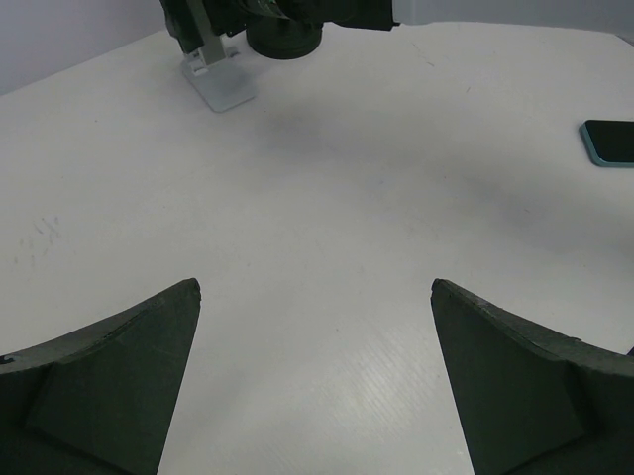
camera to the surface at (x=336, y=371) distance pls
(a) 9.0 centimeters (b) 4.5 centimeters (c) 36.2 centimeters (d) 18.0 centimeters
c
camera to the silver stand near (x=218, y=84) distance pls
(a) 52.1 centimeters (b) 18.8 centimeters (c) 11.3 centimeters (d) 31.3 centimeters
a
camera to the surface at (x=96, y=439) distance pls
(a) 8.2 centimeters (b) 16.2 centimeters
a
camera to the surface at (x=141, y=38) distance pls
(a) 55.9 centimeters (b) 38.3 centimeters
a
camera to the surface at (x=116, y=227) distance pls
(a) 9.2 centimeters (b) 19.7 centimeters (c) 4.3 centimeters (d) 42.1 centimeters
d
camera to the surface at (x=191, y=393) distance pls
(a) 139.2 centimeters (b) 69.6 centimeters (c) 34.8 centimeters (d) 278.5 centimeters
c
